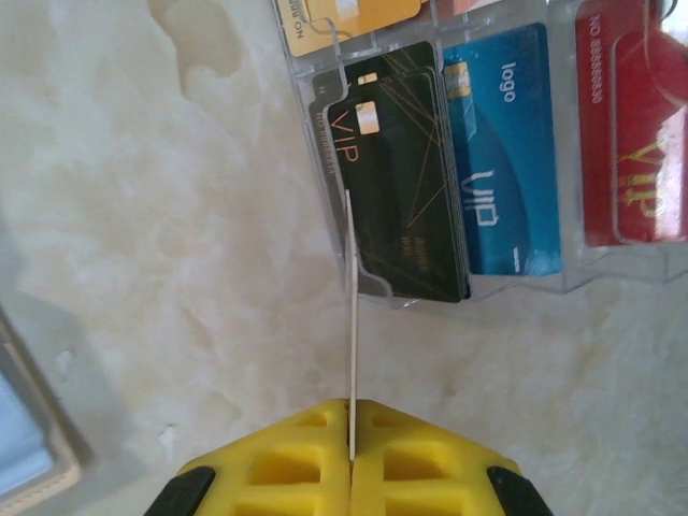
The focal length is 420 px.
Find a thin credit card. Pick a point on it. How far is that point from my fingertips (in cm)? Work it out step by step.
Where the fingertips would meet: at (347, 422), depth ~ 9.3 cm
Thin credit card: at (498, 74), depth ~ 14.0 cm
Forward = object depth - fingertip depth = 14.0 - 9.3 = 4.7 cm
Right of the fingertips ~ 5.1 cm
Down from the fingertips ~ -9.8 cm
Straight-line distance = sqrt(forward**2 + right**2 + down**2) = sqrt(4.7**2 + 5.1**2 + (-9.8)**2) = 12.0 cm
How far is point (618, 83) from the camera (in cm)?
14.1
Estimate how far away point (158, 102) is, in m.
0.148
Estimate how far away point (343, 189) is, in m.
0.175
